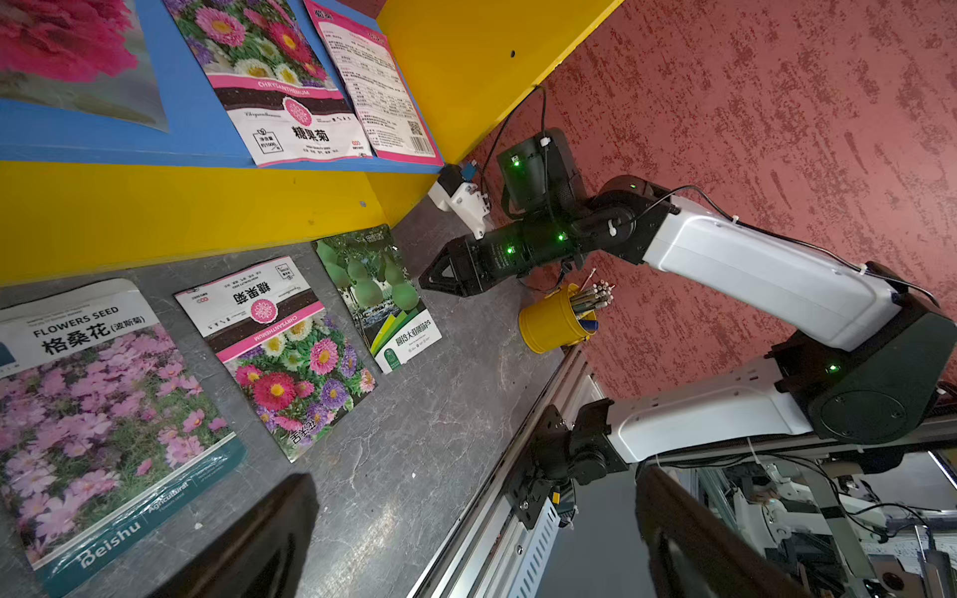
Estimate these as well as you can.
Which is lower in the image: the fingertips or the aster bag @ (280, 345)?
the fingertips
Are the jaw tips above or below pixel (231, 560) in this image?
above
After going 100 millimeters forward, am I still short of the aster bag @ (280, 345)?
yes
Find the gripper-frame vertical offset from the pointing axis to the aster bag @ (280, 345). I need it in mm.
down 106 millimeters
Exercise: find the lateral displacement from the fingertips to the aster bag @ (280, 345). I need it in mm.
left 195 millimeters
